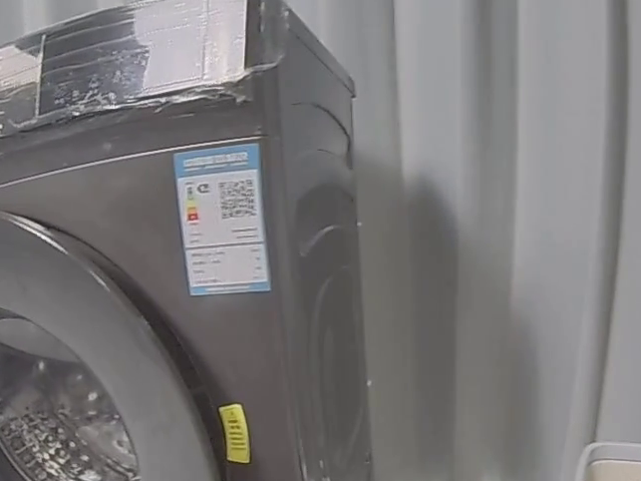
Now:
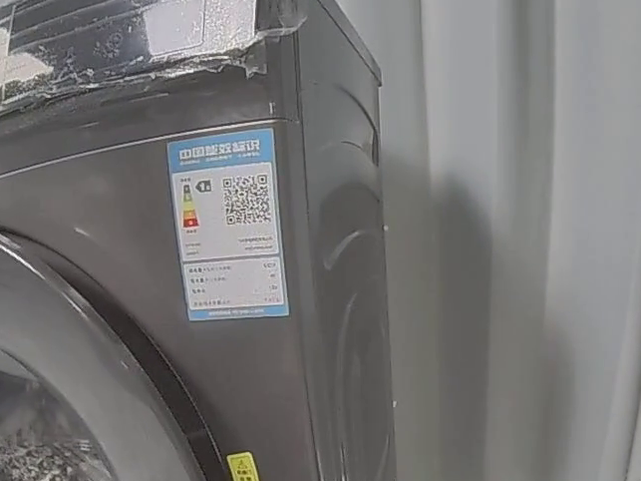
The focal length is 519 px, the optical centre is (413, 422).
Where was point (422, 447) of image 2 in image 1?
[397, 427]
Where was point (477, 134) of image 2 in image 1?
[445, 138]
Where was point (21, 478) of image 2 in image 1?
[32, 443]
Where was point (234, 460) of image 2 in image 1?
[226, 411]
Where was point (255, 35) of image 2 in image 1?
[244, 70]
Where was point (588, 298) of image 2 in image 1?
[550, 288]
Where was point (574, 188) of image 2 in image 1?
[536, 186]
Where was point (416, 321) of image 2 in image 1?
[390, 310]
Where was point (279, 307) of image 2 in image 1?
[263, 285]
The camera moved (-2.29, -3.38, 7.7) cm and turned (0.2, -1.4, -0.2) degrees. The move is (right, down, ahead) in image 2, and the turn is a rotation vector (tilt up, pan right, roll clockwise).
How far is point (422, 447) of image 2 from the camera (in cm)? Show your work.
In image 1: (397, 427)
Lens distortion: small
With the camera's turn undone = (397, 427) rotated by (-0.2, 1.4, 0.2) degrees = (410, 429)
Shift in y = 429 − 447 = -18 px
Pixels from centre = 429 − 422 = 7 px
Depth = (focal length × move down − pixels from centre × move ahead) ÷ shift = (519 × (-3.38) − 7 × 7.7) ÷ (-18) = (-1754.22 − 53.9) ÷ (-18) = -1808.12 ÷ (-18) = 100.5 cm
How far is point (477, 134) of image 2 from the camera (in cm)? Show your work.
In image 1: (445, 138)
Lens distortion: too large to triangulate
Estimated depth ≈ 73.8 cm
